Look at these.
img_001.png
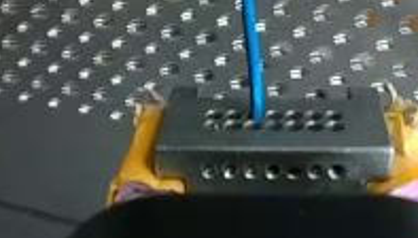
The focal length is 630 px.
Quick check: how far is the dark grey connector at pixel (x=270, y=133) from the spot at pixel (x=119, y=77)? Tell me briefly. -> Approximately 23.9 centimeters.
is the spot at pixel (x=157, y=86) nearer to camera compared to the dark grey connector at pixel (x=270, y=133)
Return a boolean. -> False
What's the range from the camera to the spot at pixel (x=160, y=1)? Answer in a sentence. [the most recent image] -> It's roughly 32.5 centimeters from the lens.
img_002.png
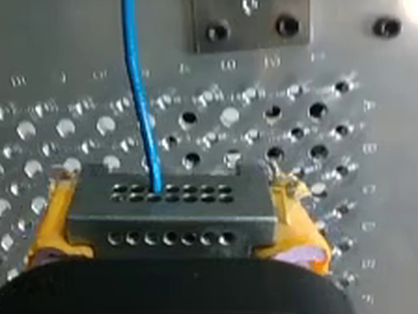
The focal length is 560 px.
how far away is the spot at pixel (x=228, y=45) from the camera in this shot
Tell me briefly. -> Roughly 25.4 centimeters from the viewpoint.
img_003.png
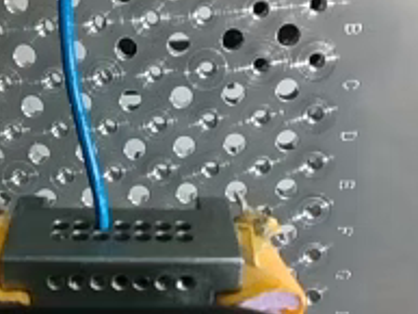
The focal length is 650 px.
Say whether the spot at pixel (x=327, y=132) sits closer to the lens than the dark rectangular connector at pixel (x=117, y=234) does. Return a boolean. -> False
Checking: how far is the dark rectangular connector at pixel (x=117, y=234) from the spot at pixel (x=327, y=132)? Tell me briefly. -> About 15.0 centimeters, straight-line.
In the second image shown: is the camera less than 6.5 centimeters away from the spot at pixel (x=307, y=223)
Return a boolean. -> False
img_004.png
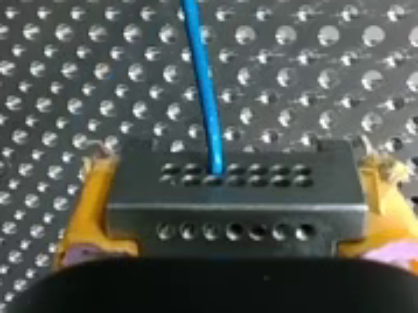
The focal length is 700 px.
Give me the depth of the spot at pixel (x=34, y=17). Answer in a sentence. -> It's roughly 36.9 centimeters from the lens.
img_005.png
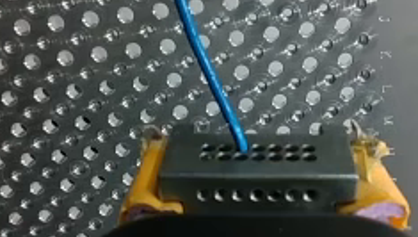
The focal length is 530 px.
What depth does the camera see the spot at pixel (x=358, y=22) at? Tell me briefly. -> 29.1 centimeters.
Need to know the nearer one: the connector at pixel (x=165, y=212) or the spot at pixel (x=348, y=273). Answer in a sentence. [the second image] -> The connector at pixel (x=165, y=212) is closest.
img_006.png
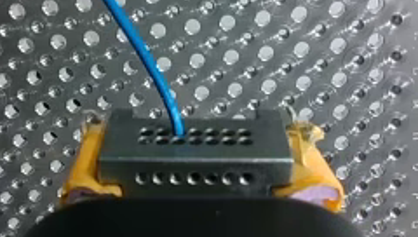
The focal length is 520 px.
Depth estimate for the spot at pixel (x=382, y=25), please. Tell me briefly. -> Approximately 28.9 centimeters.
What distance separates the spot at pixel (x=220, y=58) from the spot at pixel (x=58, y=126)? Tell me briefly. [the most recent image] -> 11.2 centimeters or so.
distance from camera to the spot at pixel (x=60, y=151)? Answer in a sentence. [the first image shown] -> The spot at pixel (x=60, y=151) sits about 37.6 centimeters away.
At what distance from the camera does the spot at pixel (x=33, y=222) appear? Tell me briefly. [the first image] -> Around 39.7 centimeters.
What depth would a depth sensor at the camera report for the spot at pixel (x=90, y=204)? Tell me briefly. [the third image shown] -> Depth: 27.0 centimeters.
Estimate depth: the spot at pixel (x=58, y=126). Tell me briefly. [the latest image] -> Roughly 32.6 centimeters from the viewpoint.
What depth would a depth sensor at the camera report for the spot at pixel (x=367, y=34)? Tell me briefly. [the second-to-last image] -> Around 29.3 centimeters.
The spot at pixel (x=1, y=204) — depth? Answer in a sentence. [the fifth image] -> It's roughly 36.5 centimeters from the lens.
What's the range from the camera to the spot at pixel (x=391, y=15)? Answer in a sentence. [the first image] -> I'd estimate 27.8 centimeters.
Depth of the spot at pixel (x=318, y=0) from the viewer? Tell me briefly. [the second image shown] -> 24.7 centimeters or so.
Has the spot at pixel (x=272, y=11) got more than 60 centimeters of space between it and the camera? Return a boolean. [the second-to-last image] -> False
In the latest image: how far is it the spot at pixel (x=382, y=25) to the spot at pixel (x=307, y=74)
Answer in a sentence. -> My estimate is 4.8 centimeters.
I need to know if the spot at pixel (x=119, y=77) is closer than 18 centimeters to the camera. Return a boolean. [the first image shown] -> False
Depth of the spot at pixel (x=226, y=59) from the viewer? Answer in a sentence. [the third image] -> I'd say 25.1 centimeters.
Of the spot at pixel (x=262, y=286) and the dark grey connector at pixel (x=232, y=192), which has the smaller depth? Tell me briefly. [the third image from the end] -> Going with the spot at pixel (x=262, y=286).
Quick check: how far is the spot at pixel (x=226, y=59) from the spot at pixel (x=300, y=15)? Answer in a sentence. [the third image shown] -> My estimate is 3.0 centimeters.
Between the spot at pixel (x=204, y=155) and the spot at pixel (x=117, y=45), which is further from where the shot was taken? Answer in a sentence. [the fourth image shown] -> The more distant is the spot at pixel (x=117, y=45).
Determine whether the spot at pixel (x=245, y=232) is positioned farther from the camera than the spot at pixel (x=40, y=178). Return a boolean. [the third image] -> False
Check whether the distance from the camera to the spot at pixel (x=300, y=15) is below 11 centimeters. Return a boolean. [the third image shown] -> False
